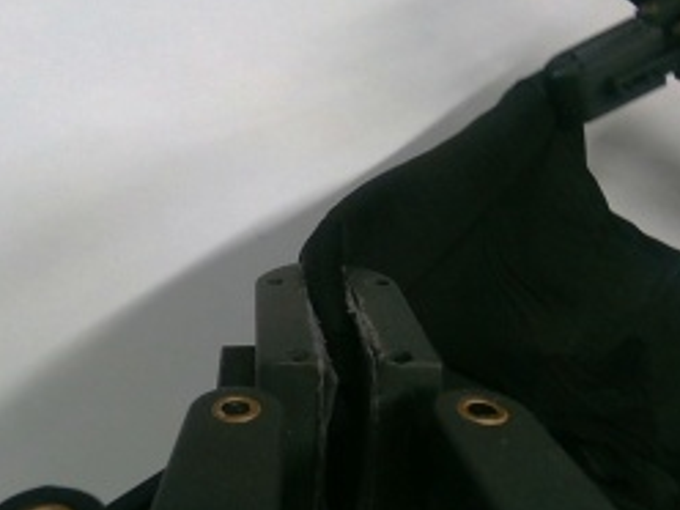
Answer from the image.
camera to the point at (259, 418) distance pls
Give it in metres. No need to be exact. 0.07 m
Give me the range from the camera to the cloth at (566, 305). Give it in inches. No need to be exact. 9 in
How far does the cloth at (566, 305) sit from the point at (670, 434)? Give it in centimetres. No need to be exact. 5 cm
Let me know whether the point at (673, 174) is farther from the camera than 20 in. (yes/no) no
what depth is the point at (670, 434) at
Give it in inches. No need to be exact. 8 in
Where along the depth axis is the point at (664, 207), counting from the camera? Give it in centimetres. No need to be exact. 29 cm
